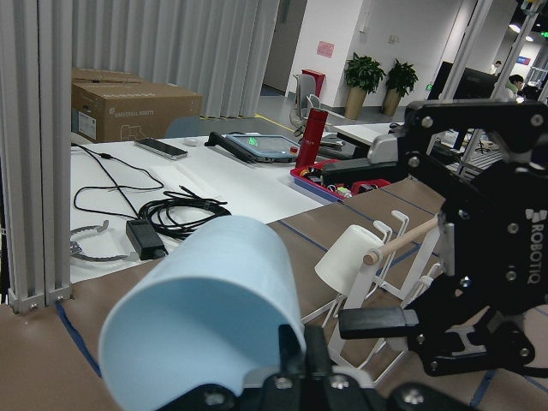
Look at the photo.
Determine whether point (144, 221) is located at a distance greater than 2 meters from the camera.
No

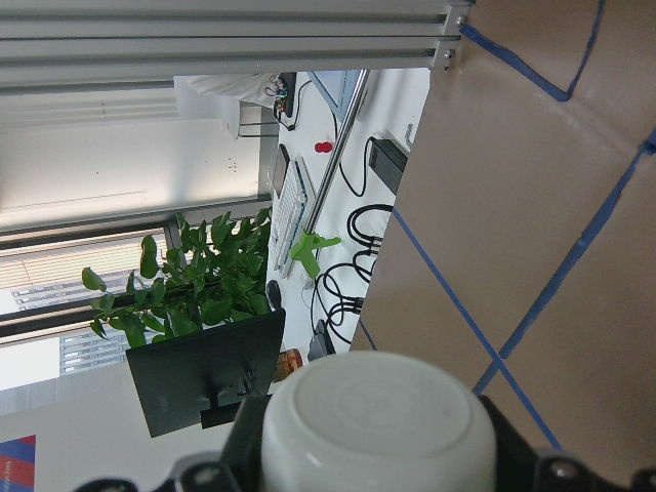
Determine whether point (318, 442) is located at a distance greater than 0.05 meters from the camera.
Yes

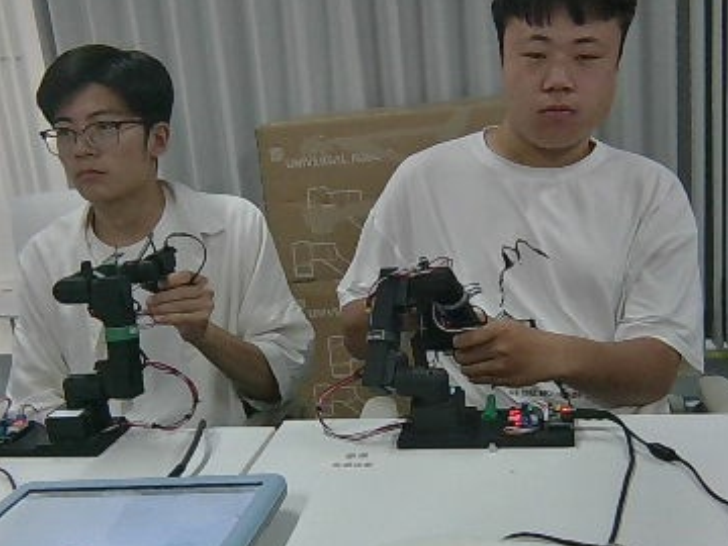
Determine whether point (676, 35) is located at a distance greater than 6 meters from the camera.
No

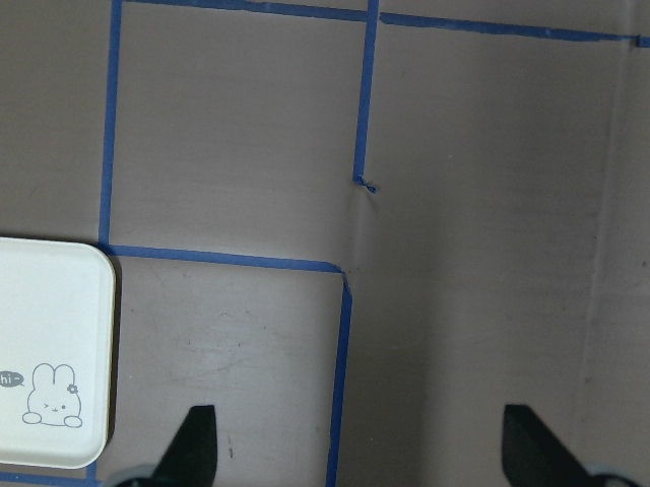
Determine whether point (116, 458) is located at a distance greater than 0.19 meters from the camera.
Yes

